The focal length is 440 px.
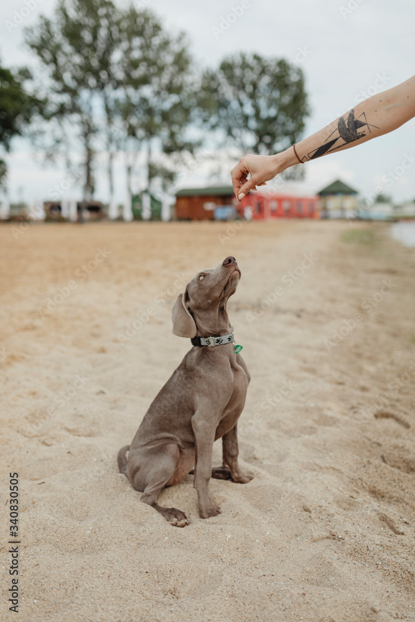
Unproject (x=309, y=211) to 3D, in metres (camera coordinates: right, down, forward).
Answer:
(9.94, -9.66, 42.72)

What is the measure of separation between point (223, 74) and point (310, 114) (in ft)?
33.5

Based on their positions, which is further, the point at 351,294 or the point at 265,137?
the point at 265,137

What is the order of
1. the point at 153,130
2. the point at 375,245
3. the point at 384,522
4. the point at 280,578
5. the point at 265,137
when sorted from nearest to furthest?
the point at 280,578 → the point at 384,522 → the point at 375,245 → the point at 153,130 → the point at 265,137

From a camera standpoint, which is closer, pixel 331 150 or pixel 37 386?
pixel 331 150

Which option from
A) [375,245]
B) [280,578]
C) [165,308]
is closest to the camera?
[280,578]

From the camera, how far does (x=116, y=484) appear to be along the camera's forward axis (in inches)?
117

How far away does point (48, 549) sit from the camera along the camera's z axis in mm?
2320

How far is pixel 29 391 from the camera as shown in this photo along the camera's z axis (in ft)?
13.7

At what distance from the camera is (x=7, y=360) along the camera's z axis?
15.7ft

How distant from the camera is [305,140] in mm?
2361

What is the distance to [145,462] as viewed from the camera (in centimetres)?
280

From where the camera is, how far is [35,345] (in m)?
5.37

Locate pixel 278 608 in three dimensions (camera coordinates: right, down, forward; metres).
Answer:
(0.32, 1.33, 1.96)

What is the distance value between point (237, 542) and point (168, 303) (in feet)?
17.0

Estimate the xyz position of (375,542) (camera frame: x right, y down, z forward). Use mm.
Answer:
(927, 1279, 2422)

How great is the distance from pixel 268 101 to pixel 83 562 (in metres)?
50.1

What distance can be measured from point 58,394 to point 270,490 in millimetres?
2305

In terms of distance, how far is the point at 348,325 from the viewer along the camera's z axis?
7.12 metres

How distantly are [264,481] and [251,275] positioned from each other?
6.77 meters

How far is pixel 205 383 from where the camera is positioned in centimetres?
270

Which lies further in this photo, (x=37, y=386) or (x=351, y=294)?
(x=351, y=294)

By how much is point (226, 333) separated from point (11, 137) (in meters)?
31.3
